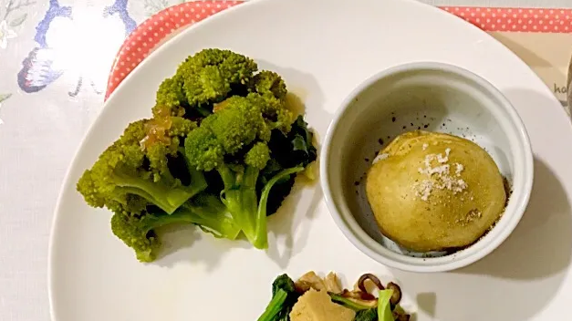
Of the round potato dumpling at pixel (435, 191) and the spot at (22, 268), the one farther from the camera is the spot at (22, 268).
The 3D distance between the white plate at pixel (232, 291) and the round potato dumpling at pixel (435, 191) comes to 110 mm.
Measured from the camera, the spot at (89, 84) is 523 mm away.
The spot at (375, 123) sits 467 mm from the camera.
